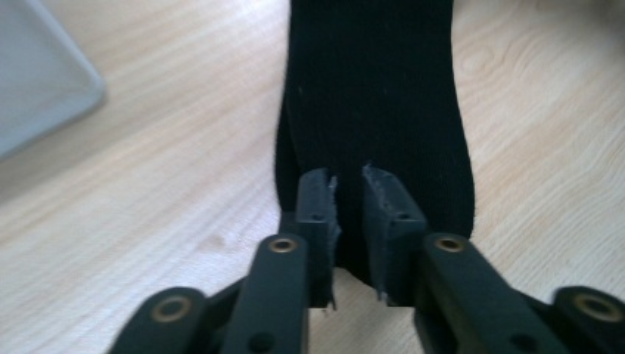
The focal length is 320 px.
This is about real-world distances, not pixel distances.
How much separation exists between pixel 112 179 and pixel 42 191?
2.8cm

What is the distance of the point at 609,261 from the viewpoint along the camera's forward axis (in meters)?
0.135

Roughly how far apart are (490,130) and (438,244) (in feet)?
0.369

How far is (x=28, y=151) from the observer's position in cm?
13.8

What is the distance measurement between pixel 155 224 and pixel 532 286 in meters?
0.155

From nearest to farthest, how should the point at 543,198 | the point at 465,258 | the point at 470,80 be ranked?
the point at 465,258 → the point at 543,198 → the point at 470,80

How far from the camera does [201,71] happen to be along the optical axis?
161 millimetres

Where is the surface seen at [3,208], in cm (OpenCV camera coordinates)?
(-12.4, 1.3, 12.8)

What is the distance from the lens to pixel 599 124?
6.47 inches

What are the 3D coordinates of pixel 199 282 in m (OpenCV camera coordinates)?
(-0.043, 0.040, 0.121)

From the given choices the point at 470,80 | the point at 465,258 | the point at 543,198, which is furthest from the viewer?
the point at 470,80

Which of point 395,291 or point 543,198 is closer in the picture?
point 395,291

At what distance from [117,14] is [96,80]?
52 millimetres

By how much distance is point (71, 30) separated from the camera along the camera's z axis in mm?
167

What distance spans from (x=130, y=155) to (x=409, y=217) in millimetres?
123

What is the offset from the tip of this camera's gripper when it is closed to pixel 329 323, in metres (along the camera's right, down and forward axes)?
(-0.003, 0.047, 0.005)

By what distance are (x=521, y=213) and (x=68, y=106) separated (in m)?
0.205

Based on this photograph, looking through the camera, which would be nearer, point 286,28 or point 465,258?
point 465,258

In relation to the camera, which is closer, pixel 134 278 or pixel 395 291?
pixel 395 291

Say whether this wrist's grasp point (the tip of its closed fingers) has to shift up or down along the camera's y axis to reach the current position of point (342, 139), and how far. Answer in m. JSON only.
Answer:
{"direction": "up", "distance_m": 0.023}

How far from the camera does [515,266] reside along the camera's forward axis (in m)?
0.132

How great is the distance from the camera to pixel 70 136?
142 millimetres

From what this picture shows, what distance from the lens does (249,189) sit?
138 mm

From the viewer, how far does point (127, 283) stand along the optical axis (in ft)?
0.393

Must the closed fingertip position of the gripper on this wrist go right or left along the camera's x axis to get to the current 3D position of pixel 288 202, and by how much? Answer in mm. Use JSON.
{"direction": "left", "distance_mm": 20}

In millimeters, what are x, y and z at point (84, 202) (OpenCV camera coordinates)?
(-94, 11, 131)

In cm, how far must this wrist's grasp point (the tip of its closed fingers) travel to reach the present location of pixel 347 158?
2.0
